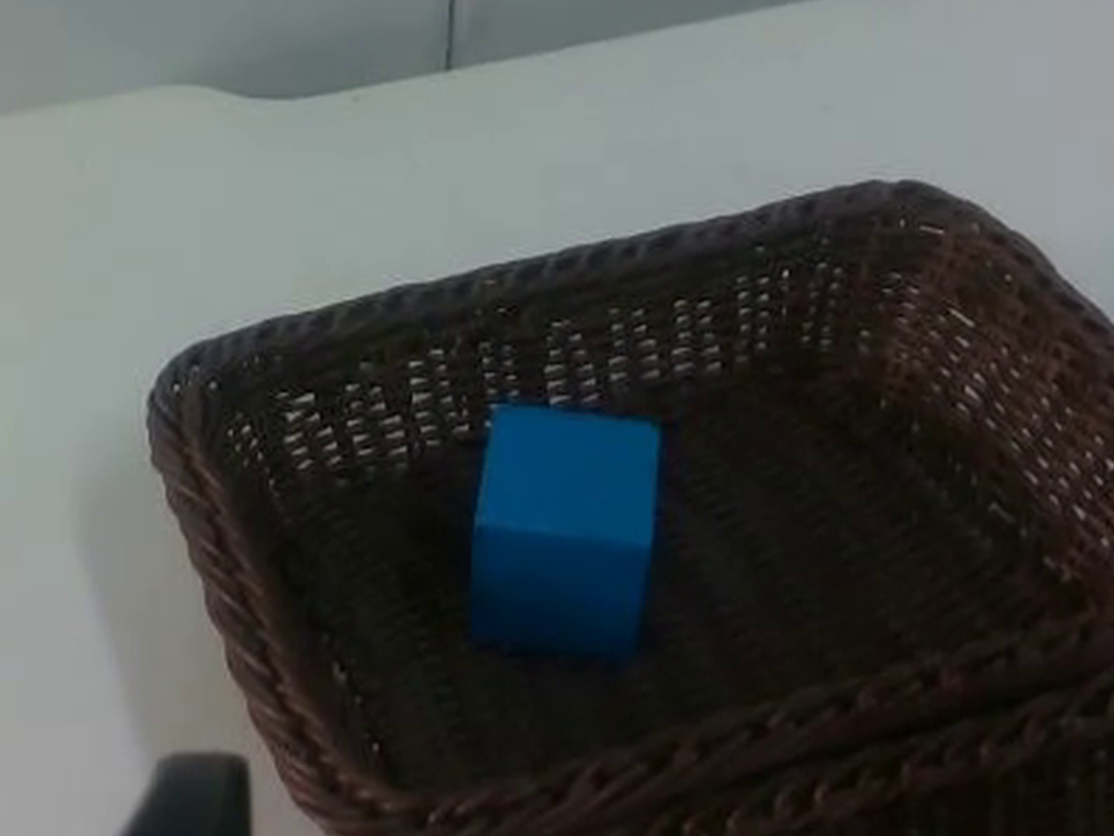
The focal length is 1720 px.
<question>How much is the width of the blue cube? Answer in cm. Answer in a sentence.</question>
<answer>Measured across, the blue cube comes to 4.9 cm.</answer>
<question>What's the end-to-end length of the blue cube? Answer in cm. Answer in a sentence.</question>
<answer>Measured along its longest side, the blue cube is about 7.1 cm.</answer>
